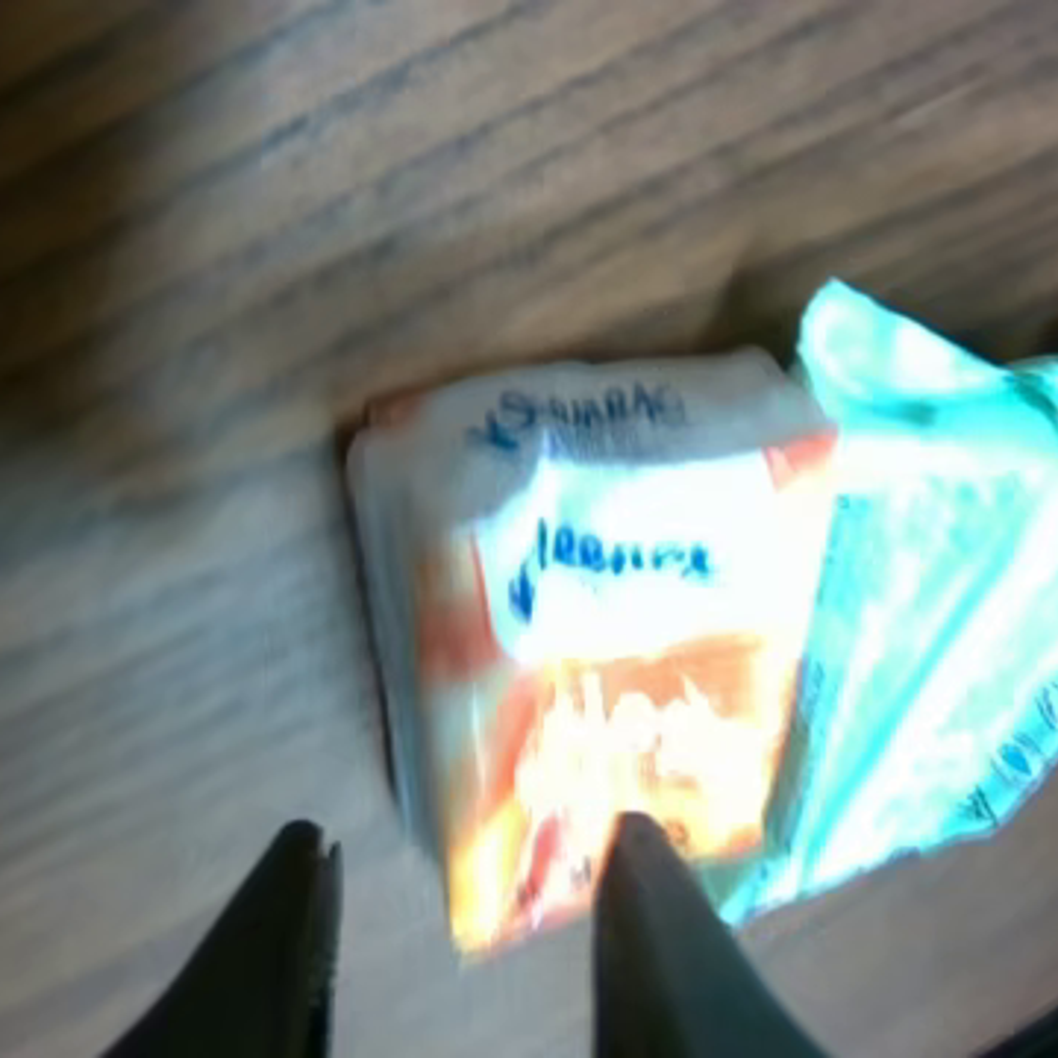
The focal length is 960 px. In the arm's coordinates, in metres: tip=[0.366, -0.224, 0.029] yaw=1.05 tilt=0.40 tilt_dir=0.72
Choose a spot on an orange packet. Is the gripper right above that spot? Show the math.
Orange packet: pixel (598, 662)
Going straight down, the gripper lands at: (336, 634)
Error right in the picture ≈ 0.023 m
Error up in the picture ≈ 0.010 m (as if seen from straight overhead; perspective puts the point's pixel below the landing spot)
Picture right, in the arm's axes = (cos(yaw), sin(yaw)) = (cos(1.05), sin(1.05)) = (0.498, 0.867)
Picture up, in the arm's axes = (-sin(yaw), cos(yaw)) = (-0.867, 0.498)
Move = error right × picture right + error up × picture up = 0.023 × (0.498, 0.867) + 0.010 × (-0.867, 0.498) = (0.003, 0.025) m
Goal = tip + move = (0.366, -0.224) + (0.003, 0.025) = (0.369, -0.199) m
Distance to move = √(0.003² + 0.025²) = 0.025 m
Lined up (within 0.02 m)? 0.025 ≥ 0.02, so no
